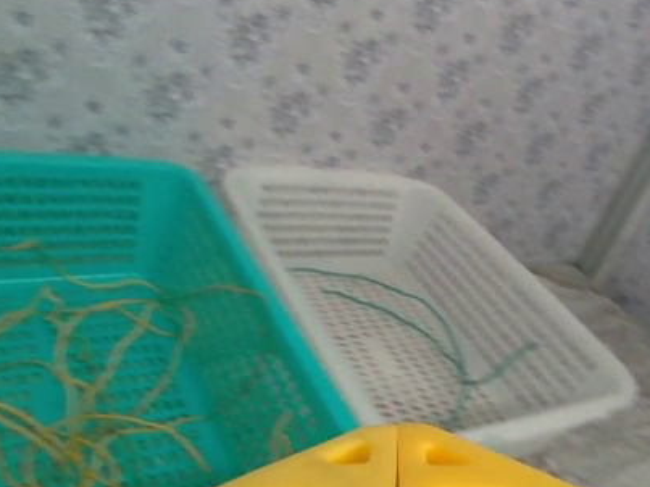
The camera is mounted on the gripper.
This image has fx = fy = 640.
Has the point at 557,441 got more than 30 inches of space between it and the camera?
No
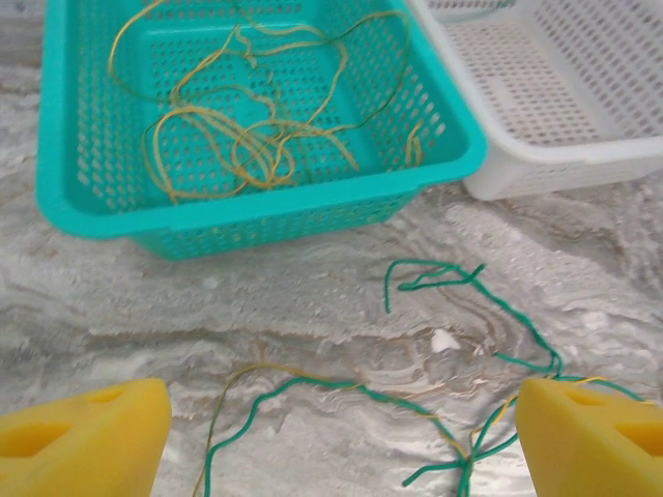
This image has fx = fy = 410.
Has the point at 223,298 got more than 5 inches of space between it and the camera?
Yes
